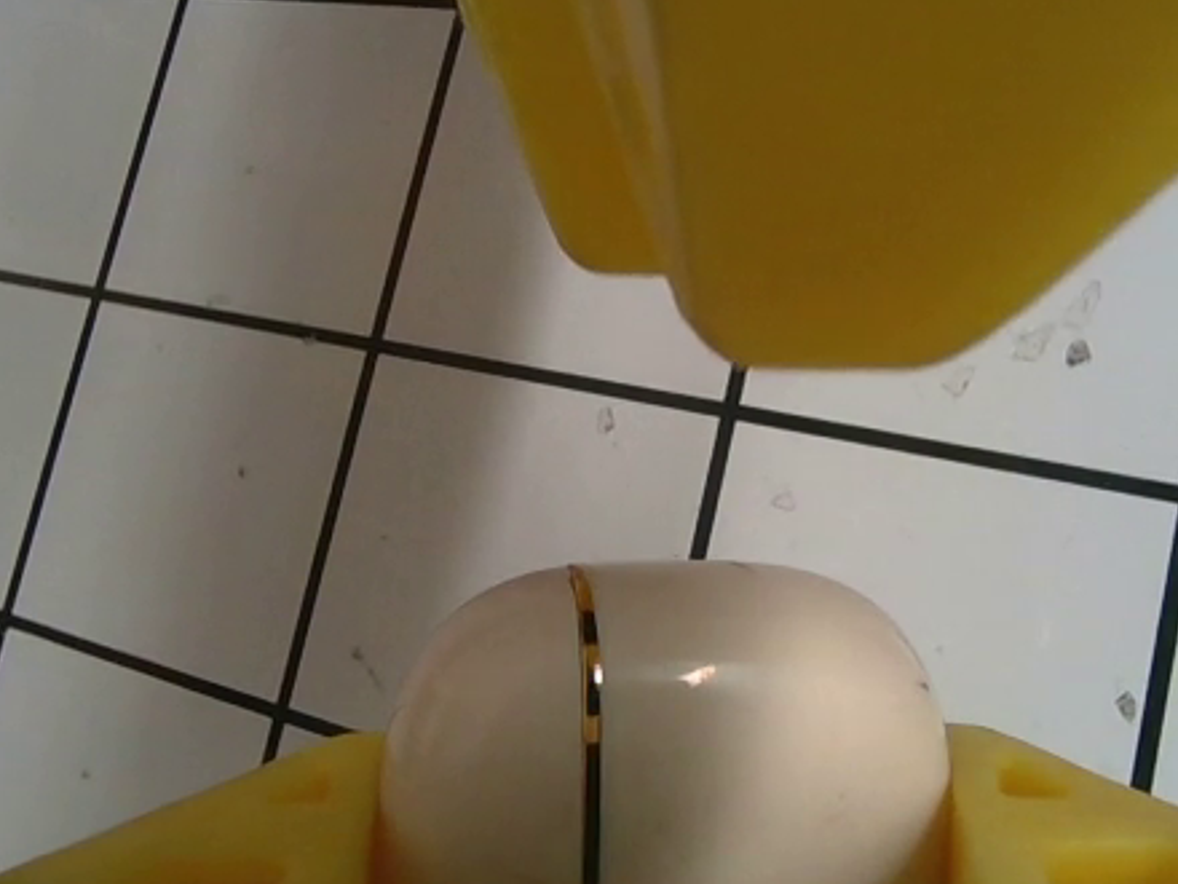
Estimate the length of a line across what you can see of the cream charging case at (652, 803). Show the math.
Real span ≈ 4.0 cm
Opposite edges: (381, 803), (941, 803)
Apparent span = 941 - 381 = 560 px
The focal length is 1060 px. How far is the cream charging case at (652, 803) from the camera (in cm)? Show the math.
Depth = focal length × real span / apparent span = 1060 × 4.0 / 560 = 7.6 cm
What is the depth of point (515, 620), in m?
0.077
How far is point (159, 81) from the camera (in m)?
0.327
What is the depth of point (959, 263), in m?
0.048
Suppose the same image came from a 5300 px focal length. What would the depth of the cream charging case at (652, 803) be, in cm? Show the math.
Depth = focal length × real span / apparent span = 5300 × 4.0 / 560 = 37.9 cm
